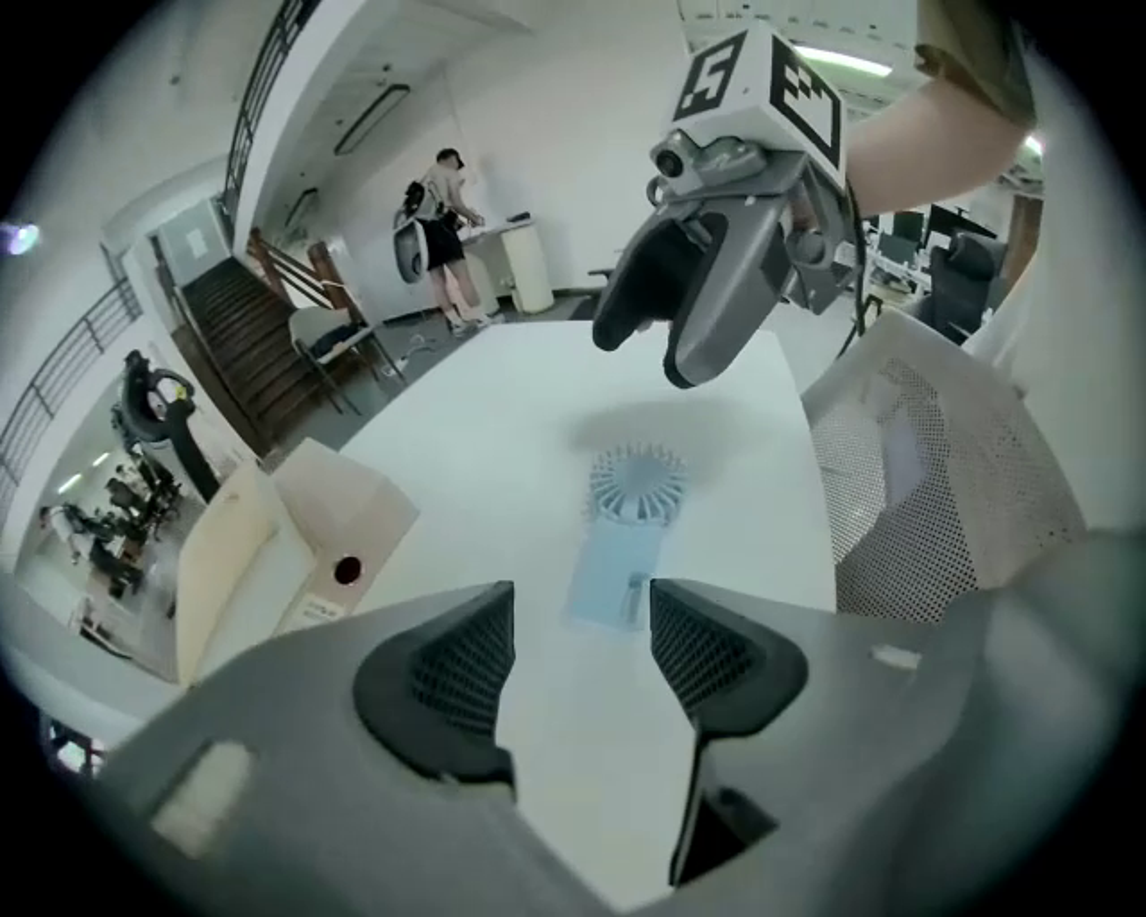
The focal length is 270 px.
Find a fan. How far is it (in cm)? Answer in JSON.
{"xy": [622, 529], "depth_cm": 18.7}
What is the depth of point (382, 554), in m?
0.19
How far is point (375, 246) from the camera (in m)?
2.63
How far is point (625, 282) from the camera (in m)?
0.16
